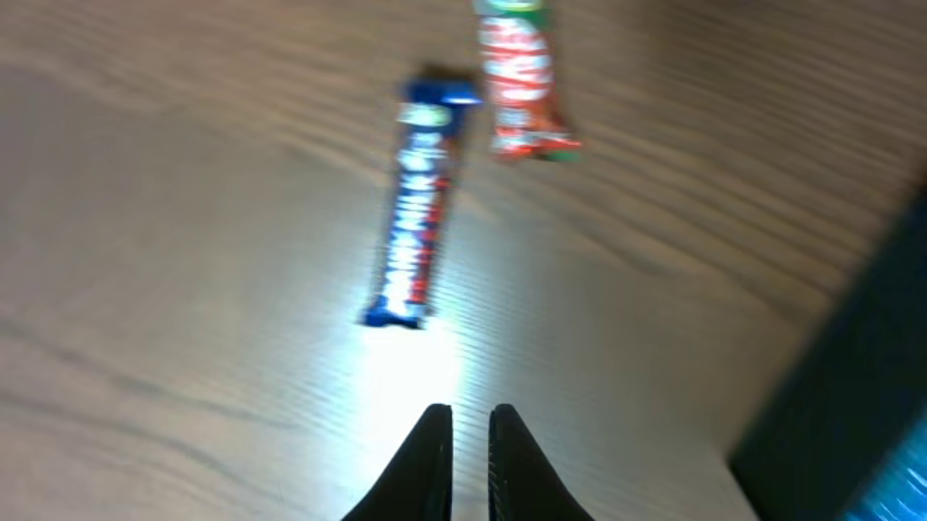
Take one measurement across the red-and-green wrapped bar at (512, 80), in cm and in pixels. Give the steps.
True span ≈ 3.7 cm
Opposite edges: (487, 84), (555, 75)
Span in pixels = √((555 − 487)² + (84 − 75)²) = 69 px
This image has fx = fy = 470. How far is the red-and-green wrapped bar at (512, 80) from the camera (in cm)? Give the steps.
Distance = focal length × true span / span in pixels = 470 × 3.7 / 69 = 25.2 cm
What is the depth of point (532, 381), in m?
0.296
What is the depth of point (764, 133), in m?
0.244
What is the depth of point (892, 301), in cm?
23.4
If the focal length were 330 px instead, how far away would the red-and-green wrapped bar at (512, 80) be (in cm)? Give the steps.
Distance = focal length × true span / span in pixels = 330 × 3.7 / 69 = 17.7 cm
